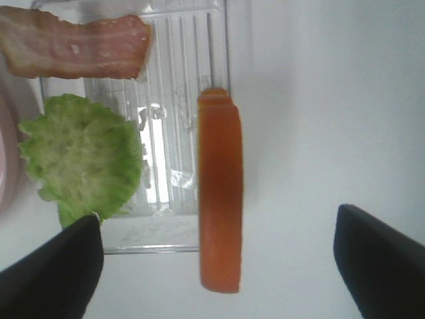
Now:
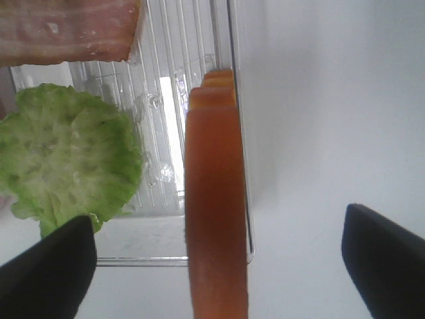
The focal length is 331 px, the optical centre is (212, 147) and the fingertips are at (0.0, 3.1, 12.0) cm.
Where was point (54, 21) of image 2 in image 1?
[76, 43]
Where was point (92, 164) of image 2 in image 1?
[98, 166]
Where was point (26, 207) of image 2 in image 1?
[50, 193]
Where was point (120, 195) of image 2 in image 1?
[120, 195]
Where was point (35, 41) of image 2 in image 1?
[61, 58]
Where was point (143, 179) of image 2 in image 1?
[141, 181]
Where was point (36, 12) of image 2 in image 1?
[63, 35]
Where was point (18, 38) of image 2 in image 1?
[49, 55]
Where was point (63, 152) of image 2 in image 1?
[75, 153]
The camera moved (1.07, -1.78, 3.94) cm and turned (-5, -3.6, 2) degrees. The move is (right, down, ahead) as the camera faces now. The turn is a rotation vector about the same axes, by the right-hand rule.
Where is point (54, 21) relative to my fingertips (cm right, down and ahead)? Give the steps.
Same point in image 1: (76, 43)
Lens distortion: small
Corrected for the turn = (76, 43) rotated by (5, 3.6, -2) degrees = (92, 18)
Disparity in x = 92 − 54 = 38 px
Pixels from centre = 92 − 212 = -120 px
Depth = (focal length × move right − pixels from centre × move ahead) / disparity = (331 × 1.07 − (-120) × 3.94) / 38 = (354.17 − (-472.8)) / 38 = 826.97 / 38 = 21.8 cm
Right of the camera = (x − centre x) × depth / focal length = (54 − 212) × 21.8 / 331 = -10.4 cm
Down from the camera = (y − centre y) × depth / focal length = (21 − 147) × 21.8 / 331 = -8.3 cm
Offset = (right, down, depth) − fingertips = (-10.4, -8.3, 21.8) − (0.0, 3.1, 12.0) = (-10.4, -11.4, 9.8) cm
Between the fingers? no
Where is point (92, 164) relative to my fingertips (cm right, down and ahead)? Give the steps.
Same point in image 1: (98, 166)
Lens distortion: small
Corrected for the turn = (98, 166) rotated by (5, 3.6, -2) degrees = (121, 141)
Disparity in x = 121 − 92 = 29 px
Pixels from centre = 121 − 212 = -91 px
Depth = (focal length × move right − pixels from centre × move ahead) / disparity = (331 × 1.07 − (-91) × 3.94) / 29 = (354.17 − (-358.54)) / 29 = 712.71 / 29 = 24.6 cm
Right of the camera = (x − centre x) × depth / focal length = (92 − 212) × 24.6 / 331 = -8.9 cm
Down from the camera = (y − centre y) × depth / focal length = (164 − 147) × 24.6 / 331 = 1.3 cm
Offset = (right, down, depth) − fingertips = (-8.9, 1.3, 24.6) − (0.0, 3.1, 12.0) = (-8.9, -1.8, 12.6) cm
Between the fingers? no
